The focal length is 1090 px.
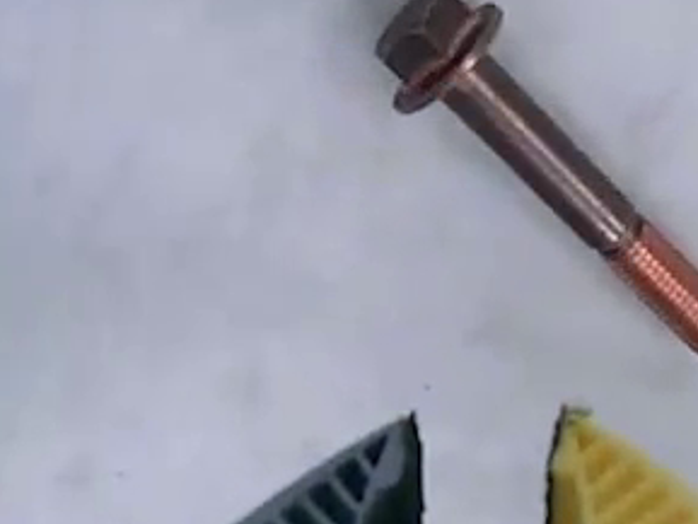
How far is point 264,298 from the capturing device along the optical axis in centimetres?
19.1

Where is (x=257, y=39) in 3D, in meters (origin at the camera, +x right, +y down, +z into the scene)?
(-0.014, -0.035, 0.176)

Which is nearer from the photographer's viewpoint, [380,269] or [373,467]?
[373,467]

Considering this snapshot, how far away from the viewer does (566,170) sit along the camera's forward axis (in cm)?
17.4

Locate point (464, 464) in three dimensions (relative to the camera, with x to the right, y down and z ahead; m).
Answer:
(0.021, 0.037, 0.198)

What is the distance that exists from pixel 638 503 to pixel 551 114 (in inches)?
3.25

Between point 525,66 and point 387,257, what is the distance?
0.04m

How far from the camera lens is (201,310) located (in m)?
0.19

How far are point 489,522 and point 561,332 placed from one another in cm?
4.1

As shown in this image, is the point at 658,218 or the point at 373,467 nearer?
the point at 373,467

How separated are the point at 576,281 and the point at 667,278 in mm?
16

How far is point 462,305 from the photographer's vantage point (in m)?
0.19

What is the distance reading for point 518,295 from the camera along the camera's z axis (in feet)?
0.61

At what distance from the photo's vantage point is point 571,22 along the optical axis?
0.17m

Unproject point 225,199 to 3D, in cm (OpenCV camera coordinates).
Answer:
(-2.0, -1.0, 18.6)

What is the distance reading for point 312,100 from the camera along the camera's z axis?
0.18 m

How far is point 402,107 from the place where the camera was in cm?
17.5

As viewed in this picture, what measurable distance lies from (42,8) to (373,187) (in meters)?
0.06

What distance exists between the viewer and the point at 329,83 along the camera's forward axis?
0.18 meters

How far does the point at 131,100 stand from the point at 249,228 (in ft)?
0.09

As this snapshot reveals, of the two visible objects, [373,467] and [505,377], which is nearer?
[373,467]
